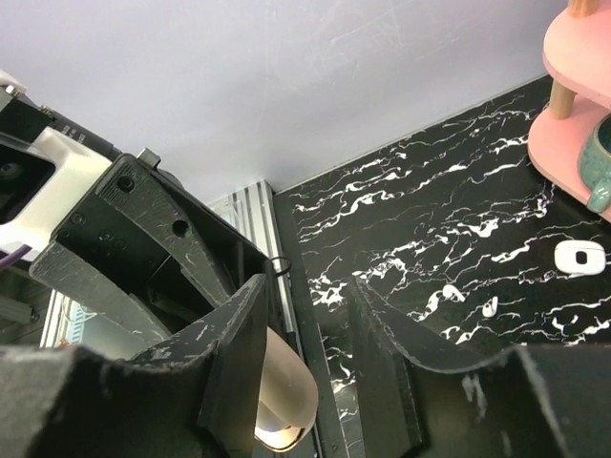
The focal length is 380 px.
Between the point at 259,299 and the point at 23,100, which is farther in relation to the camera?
the point at 23,100

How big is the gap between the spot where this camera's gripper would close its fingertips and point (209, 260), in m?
0.053

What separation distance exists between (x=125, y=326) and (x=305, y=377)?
90 mm

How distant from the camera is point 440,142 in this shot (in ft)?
2.193

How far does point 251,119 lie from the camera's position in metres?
0.667

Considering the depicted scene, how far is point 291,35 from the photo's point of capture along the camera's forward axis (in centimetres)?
56.0

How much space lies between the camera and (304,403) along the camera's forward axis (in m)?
0.149

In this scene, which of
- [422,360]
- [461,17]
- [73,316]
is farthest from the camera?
[73,316]

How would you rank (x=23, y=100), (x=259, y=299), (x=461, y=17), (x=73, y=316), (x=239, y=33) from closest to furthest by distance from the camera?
(x=259, y=299)
(x=23, y=100)
(x=239, y=33)
(x=461, y=17)
(x=73, y=316)

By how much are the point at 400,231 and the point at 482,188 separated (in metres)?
0.146

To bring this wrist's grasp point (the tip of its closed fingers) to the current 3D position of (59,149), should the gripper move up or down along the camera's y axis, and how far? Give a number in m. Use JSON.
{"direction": "up", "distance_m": 0.061}

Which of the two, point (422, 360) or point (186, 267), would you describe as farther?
point (186, 267)

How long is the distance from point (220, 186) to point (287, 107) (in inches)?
9.11

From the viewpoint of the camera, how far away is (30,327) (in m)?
2.071

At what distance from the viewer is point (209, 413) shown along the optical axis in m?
0.065

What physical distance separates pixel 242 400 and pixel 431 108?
2.332 feet

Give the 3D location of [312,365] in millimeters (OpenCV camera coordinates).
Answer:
(5, 199, 559)

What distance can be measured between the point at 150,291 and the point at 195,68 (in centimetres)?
47.7

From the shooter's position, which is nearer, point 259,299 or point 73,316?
point 259,299

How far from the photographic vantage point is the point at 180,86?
59.2 cm

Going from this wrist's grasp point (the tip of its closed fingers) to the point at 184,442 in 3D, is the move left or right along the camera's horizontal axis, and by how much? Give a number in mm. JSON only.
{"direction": "left", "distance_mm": 19}

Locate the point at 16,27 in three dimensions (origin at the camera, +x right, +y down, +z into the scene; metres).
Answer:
(-0.387, -0.273, 0.491)

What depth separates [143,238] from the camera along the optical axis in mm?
197

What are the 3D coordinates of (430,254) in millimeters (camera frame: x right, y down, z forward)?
(185, 33, 573)

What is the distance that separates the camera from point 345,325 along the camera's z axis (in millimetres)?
570

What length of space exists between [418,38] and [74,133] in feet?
1.801

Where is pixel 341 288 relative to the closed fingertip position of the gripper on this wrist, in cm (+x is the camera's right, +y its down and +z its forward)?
(5.3, 7.0, 45.5)
